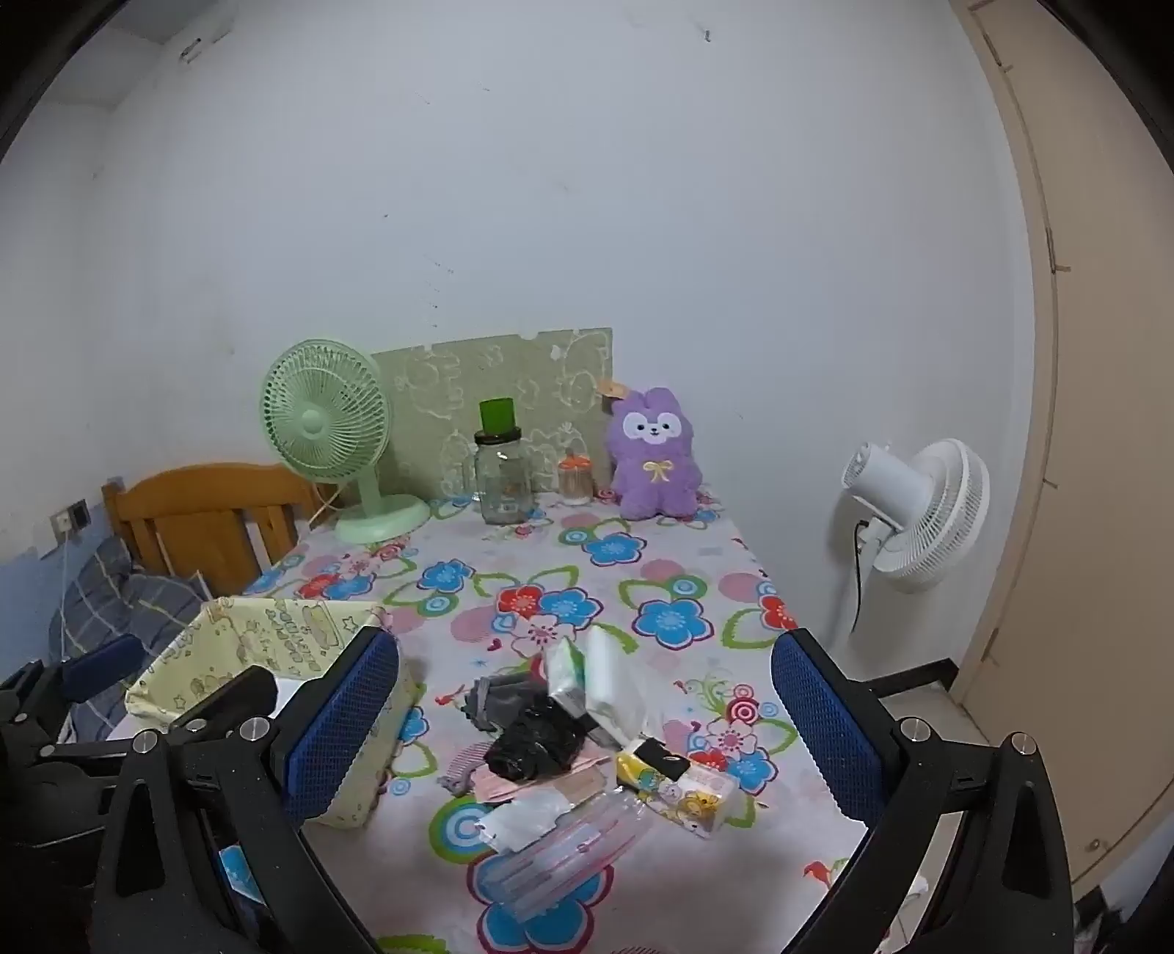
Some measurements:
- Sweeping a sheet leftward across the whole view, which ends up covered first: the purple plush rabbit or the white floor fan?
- The white floor fan.
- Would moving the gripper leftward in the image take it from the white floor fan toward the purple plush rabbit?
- Yes.
